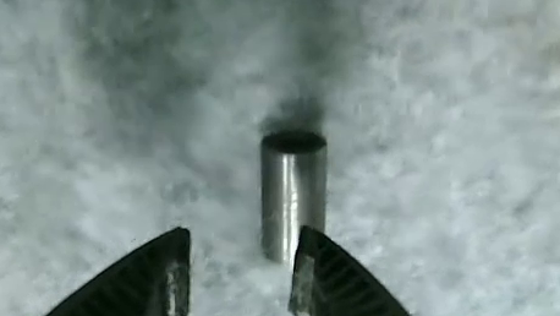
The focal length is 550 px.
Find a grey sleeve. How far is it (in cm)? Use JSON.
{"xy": [292, 195], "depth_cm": 14.4}
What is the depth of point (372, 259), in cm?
17.5
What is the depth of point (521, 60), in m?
0.167
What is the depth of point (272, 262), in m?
0.164
